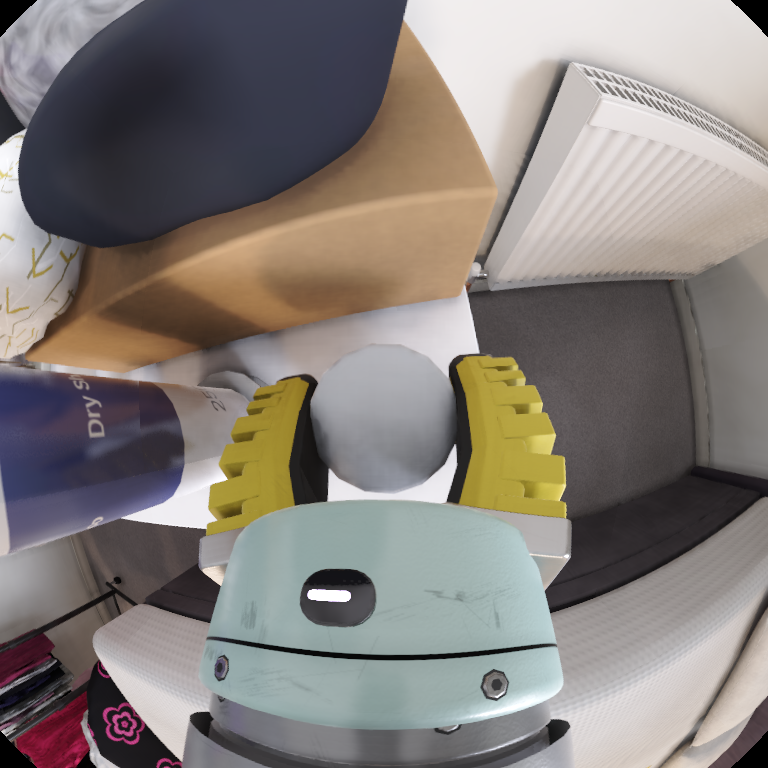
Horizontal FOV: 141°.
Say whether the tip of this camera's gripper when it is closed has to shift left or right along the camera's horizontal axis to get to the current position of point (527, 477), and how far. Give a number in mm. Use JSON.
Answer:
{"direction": "right", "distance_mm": 31}

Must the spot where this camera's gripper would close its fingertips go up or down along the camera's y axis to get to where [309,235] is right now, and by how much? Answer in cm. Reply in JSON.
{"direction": "up", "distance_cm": 5.8}

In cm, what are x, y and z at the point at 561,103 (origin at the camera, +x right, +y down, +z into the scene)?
(20.7, -32.7, 21.5)

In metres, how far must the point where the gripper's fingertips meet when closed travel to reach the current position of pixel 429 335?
0.074

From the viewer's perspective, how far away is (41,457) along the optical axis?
1.58 inches

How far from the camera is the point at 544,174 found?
0.325 metres

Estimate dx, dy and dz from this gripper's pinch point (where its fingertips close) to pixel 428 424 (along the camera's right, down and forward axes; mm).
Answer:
(14, 2, -17)

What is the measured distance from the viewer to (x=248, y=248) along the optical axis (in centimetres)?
8.8

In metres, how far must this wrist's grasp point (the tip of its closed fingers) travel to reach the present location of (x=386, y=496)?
0.077

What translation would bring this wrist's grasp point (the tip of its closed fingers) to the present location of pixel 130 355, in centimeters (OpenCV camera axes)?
(-17.1, -3.0, 4.2)

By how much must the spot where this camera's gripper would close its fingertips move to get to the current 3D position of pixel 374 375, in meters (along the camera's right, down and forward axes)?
(-0.004, -0.014, -0.014)

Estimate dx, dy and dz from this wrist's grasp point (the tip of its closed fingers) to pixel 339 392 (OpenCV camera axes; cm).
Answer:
(-1.6, -0.8, -1.4)

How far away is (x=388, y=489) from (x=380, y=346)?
48 mm

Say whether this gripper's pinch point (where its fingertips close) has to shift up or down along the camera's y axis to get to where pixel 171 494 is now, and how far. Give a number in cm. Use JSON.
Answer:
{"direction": "down", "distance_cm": 3.2}

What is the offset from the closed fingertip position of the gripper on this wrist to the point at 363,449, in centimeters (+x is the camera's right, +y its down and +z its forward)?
(-0.8, 1.1, -1.6)

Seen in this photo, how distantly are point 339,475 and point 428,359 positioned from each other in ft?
0.162

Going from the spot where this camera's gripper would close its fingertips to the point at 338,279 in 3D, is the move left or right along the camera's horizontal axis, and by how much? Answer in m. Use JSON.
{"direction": "left", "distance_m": 0.020}

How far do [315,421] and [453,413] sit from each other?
0.046 metres

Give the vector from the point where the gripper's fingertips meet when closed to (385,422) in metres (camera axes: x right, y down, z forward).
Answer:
(0.000, 0.002, -0.016)

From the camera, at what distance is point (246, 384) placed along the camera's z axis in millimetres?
169
